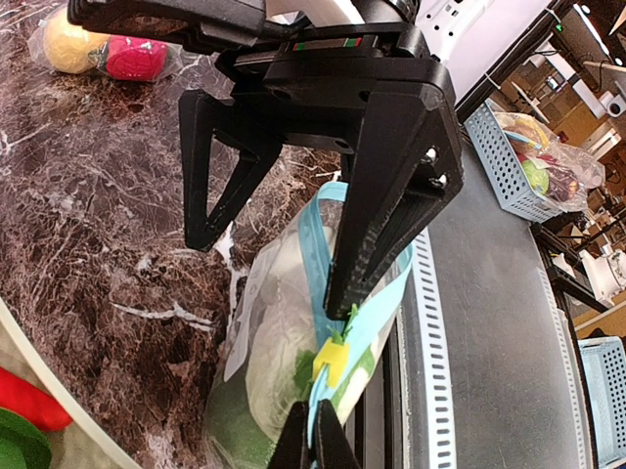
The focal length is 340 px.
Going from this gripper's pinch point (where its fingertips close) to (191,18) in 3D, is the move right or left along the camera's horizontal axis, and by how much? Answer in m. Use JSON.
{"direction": "left", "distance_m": 0.032}

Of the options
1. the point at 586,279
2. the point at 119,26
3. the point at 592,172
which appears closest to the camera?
the point at 119,26

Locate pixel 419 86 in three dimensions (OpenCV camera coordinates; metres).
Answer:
(0.032, -0.042, 0.084)

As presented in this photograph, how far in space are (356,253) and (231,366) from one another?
0.274ft

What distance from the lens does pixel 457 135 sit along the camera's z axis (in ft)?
0.346

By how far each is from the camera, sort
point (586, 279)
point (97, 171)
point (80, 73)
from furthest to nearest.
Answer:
1. point (586, 279)
2. point (80, 73)
3. point (97, 171)

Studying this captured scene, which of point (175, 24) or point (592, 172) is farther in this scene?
point (592, 172)

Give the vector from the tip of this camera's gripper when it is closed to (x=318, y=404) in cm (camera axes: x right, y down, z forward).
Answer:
(0.1, -0.7, -0.6)

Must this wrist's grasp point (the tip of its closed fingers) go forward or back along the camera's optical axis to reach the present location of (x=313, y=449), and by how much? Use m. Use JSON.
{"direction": "back", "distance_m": 0.019}

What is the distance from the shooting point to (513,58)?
520 millimetres

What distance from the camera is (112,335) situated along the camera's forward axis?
185 millimetres

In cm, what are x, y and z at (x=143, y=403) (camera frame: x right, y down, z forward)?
(-9.9, 10.3, 17.2)

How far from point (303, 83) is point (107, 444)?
0.151 metres

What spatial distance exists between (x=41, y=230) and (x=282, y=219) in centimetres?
20.6

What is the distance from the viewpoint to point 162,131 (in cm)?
29.5

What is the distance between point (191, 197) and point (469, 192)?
0.517 metres

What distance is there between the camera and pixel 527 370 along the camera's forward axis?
36.4cm

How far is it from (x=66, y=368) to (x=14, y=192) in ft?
0.471

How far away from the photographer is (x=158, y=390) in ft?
0.595

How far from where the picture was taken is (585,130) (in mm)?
3292

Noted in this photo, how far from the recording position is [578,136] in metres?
3.364

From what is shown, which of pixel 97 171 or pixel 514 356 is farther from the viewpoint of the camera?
pixel 514 356

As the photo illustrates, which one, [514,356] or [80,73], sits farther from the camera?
[514,356]

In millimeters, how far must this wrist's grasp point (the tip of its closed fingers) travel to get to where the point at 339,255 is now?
50

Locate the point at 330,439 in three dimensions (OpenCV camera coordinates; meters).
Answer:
(0.006, 0.048, 0.069)

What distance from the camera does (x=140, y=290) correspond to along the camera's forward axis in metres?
0.210

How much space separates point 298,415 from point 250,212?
0.752ft
